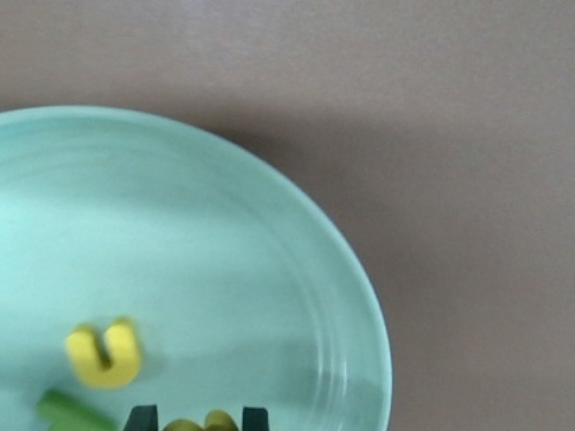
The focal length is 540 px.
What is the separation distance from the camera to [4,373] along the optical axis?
18.9cm

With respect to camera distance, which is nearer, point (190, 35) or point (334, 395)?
point (190, 35)

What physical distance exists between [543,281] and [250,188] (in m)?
0.114

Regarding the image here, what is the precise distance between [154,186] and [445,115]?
0.324 ft

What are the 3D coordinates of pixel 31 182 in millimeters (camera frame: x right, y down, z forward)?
(-84, -11, 171)

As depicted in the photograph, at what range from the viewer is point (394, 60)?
0.587ft

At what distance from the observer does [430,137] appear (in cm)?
18.6

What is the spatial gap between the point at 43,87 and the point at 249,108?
0.220 ft

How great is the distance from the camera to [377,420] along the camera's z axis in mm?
185

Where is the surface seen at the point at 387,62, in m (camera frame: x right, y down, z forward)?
(0.031, -0.049, 0.179)

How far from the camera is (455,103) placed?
0.184 metres

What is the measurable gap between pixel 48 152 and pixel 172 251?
5.1 centimetres

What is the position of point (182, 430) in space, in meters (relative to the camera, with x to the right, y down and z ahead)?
(-0.030, 0.061, 0.149)

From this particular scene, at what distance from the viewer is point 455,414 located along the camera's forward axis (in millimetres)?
214

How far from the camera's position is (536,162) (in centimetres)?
19.2

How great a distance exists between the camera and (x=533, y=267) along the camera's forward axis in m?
0.201

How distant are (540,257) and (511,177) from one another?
3.2 cm

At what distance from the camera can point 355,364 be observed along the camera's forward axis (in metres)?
0.187

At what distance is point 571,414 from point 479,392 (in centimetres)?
3.9
